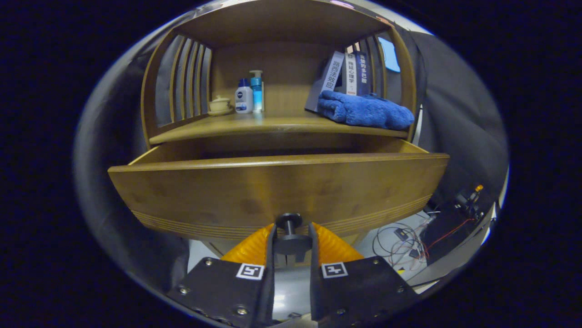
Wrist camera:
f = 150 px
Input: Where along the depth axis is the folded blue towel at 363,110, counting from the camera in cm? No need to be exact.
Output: 20 cm
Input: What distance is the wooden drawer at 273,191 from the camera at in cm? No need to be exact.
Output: 13 cm
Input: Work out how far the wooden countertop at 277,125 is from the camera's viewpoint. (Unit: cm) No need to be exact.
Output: 21 cm
